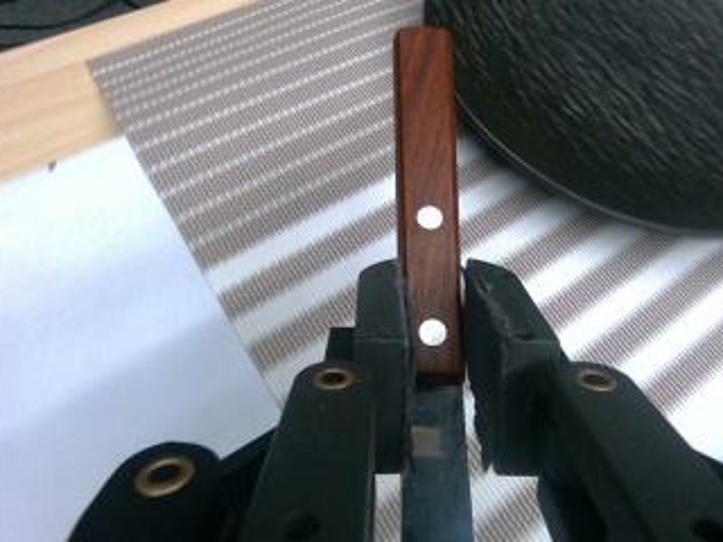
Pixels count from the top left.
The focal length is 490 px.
In the real scene, the spot at (394, 511) and the riveted reddish-brown wooden handle near (428, 179) are separated by 107 mm, point to point.
Going straight from the spot at (233, 312) to the spot at (147, 427) covers 46 mm.
The distance from the camera to the spot at (394, 511) is 151 mm.
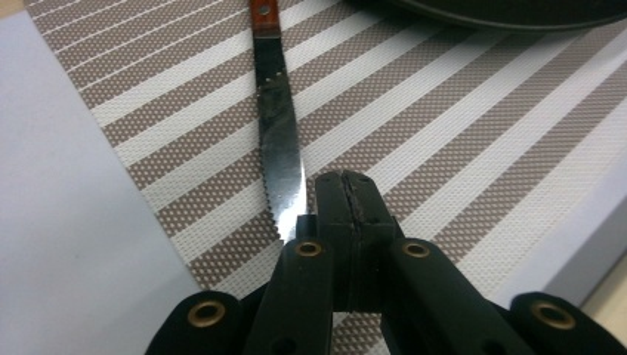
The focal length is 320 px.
In the real scene, the spot at (555, 265) and the knife near (281, 148) are separated by 106 mm, point to point.
Going straight from the spot at (255, 85) to the spot at (568, 224) covers 134 mm.
The distance from the camera to the knife near (281, 148) is 122 mm.
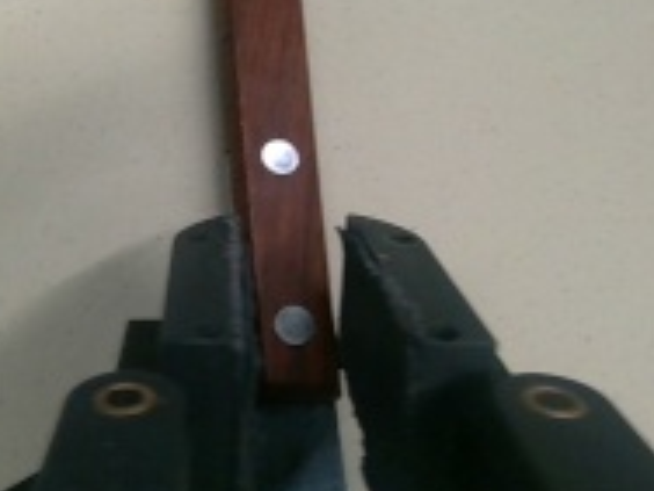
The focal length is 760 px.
In the real scene, the reddish wooden handle near (266, 113) and the spot at (133, 172) are separated by 28 mm, point to point.
Going straight from the spot at (206, 92) to the spot at (485, 29) covers 62 mm.
The distance from the camera to the reddish wooden handle near (266, 113) is 106 mm.
